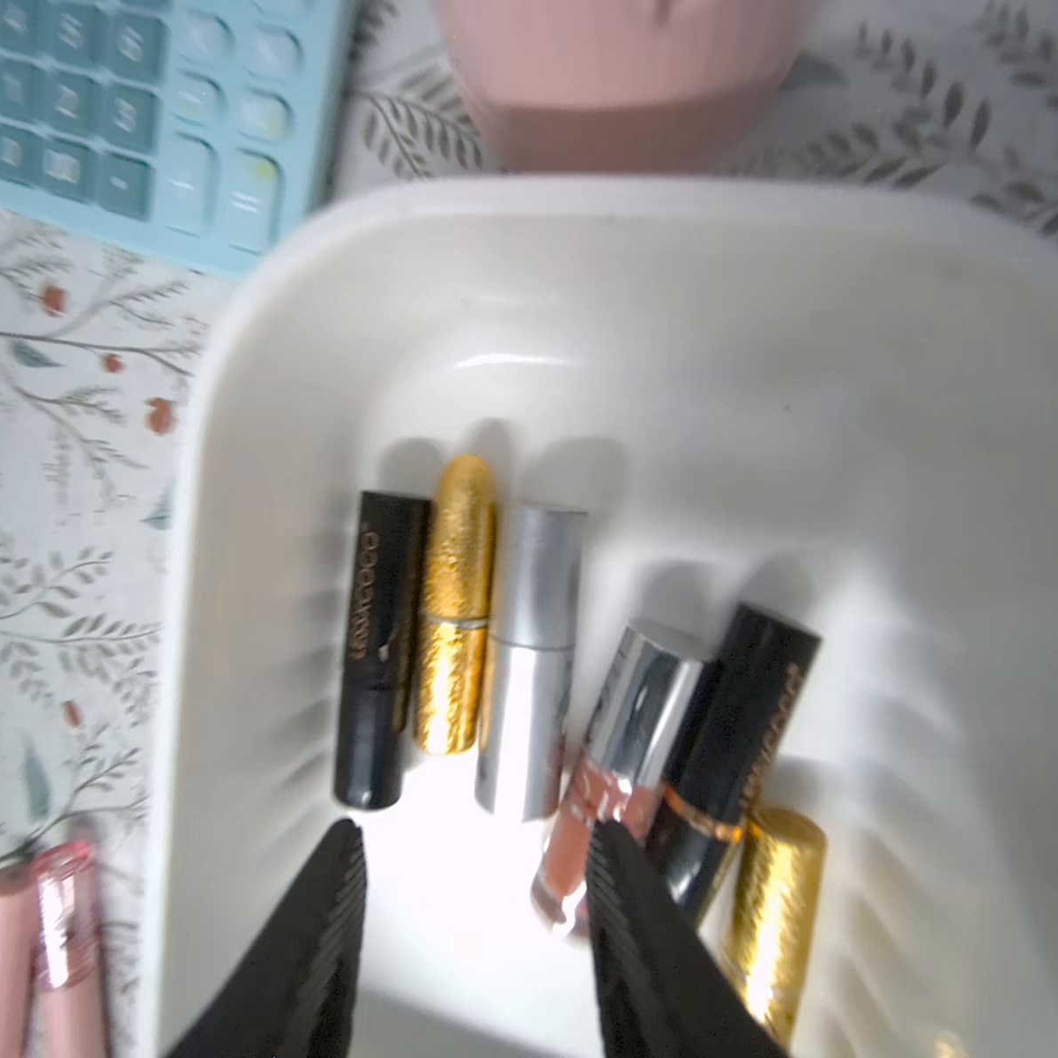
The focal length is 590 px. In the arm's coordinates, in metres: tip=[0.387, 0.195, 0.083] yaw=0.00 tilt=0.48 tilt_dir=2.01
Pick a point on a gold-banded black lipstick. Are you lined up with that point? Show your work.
Gold-banded black lipstick: pixel (737, 733)
Going straight down, the gripper lands at: (536, 729)
Gap right in the image ≈ 0.047 m
Gap up in the image ≈ 0.004 m
Image right, in the arm's axes = (cos(yaw), sin(yaw)) = (cos(0.00), sin(0.00)) = (1.000, 0.000)
Image up, in the arm's axes = (-sin(yaw), cos(yaw)) = (0.000, 1.000)
Move = gap right × image right + gap up × image up = 0.047 × (1.000, 0.000) + 0.004 × (0.000, 1.000) = (0.047, 0.004) m
Target = tip + move = (0.387, 0.195) + (0.047, 0.004) = (0.434, 0.199) m
Length of the move = √(0.047² + 0.004²) = 0.047 m
Lined up (within 0.02 m)? 0.047 ≥ 0.02, so no
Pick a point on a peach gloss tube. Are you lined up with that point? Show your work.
Peach gloss tube: pixel (618, 760)
Going straight down, the gripper lands at: (536, 729)
Gap right in the image ≈ 0.020 m
Gap up in the image ≈ -0.005 m
Image right, in the arm's axes = (cos(yaw), sin(yaw)) = (cos(0.00), sin(0.00)) = (1.000, 0.000)
Image up, in the arm's axes = (-sin(yaw), cos(yaw)) = (0.000, 1.000)
Move = gap right × image right + gap up × image up = 0.020 × (1.000, 0.000) + (-0.005) × (0.000, 1.000) = (0.020, -0.005) m
Target = tip + move = (0.387, 0.195) + (0.020, -0.005) = (0.407, 0.190) m
Length of the move = √(0.020² + (-0.005)²) = 0.021 m
Lined up (within 0.02 m)? 0.021 ≥ 0.02, so no
